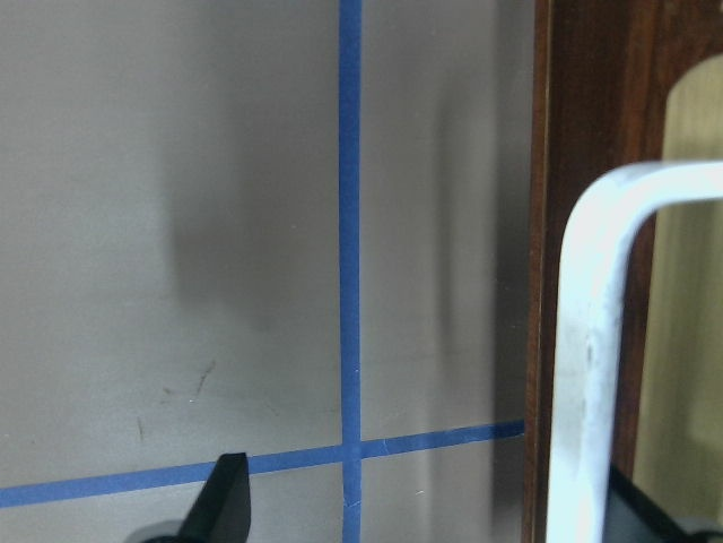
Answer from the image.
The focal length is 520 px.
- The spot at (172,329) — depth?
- Estimated at 24.1 centimetres.
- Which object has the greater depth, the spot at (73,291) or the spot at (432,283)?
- The spot at (432,283), it's more distant.
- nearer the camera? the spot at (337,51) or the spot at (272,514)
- The spot at (337,51), I think.
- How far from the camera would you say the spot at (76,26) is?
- I'd say 20.7 centimetres.
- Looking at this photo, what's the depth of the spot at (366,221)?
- I'd say 25.4 centimetres.
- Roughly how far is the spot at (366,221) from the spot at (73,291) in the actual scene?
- About 13.4 centimetres.
